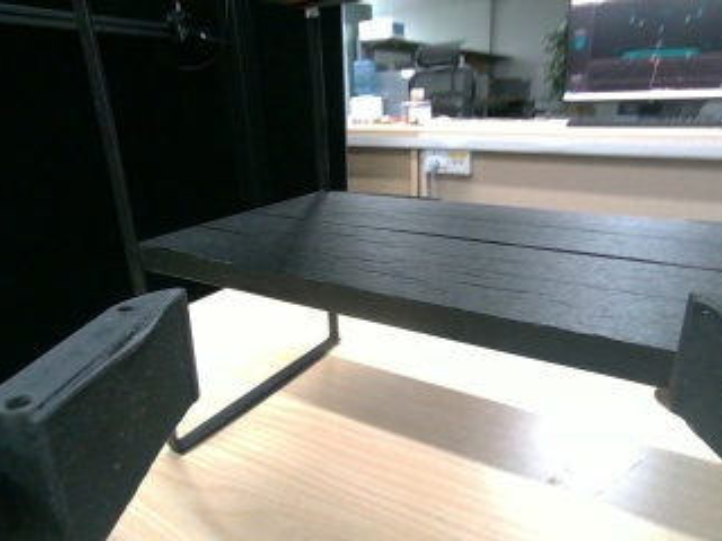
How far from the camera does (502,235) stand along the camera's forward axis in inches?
10.60

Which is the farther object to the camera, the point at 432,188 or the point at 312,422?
the point at 432,188

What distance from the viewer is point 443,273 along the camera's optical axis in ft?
0.70

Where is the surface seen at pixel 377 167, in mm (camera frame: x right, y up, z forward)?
(66, 387, 1851)

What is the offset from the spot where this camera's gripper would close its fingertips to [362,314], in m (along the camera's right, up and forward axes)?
(-0.014, -0.012, 0.092)

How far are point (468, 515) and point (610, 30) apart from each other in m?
1.98

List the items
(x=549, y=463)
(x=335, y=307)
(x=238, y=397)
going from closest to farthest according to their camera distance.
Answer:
(x=335, y=307) < (x=549, y=463) < (x=238, y=397)

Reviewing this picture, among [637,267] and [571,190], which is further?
[571,190]

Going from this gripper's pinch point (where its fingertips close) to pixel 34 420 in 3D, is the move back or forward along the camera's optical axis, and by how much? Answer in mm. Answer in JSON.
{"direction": "back", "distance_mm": 55}

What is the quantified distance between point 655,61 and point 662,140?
1.648 ft

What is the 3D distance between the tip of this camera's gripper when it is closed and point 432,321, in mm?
77

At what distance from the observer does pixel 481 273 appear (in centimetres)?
21.1

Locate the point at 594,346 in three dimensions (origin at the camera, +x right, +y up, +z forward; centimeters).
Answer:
(7.6, -2.5, 15.5)

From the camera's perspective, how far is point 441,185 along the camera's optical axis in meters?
1.80

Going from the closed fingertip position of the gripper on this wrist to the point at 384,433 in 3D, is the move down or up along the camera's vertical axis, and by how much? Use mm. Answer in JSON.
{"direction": "down", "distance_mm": 105}

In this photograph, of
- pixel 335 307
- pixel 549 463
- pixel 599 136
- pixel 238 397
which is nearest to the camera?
pixel 335 307

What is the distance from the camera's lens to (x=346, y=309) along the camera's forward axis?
0.21 metres

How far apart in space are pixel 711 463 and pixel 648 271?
0.567ft

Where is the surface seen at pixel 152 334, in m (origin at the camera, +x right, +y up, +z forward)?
(-0.033, -0.010, 0.080)

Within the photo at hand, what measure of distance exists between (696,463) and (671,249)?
15.2 centimetres

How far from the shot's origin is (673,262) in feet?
0.72

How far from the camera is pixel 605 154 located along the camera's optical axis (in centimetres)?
150.4

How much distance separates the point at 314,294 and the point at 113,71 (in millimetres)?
1248

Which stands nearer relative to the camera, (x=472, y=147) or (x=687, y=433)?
(x=687, y=433)

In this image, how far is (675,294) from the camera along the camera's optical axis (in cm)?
18.5

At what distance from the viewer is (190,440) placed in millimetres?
332

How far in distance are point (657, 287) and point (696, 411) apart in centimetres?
12.3
